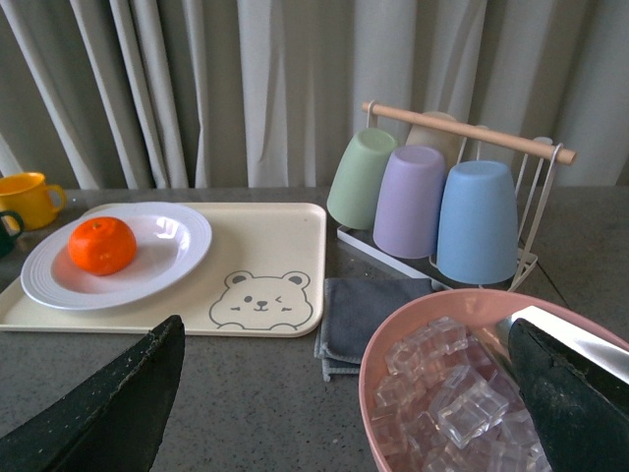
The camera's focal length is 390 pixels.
How far to the side of the end effector does the cup rack at <442, 202> lie (centimeters)?
Answer:
Right by 11.8 centimetres
what depth is the cup rack at <442, 202> at
Give it in centimeters.
Answer:
38.9 centimetres
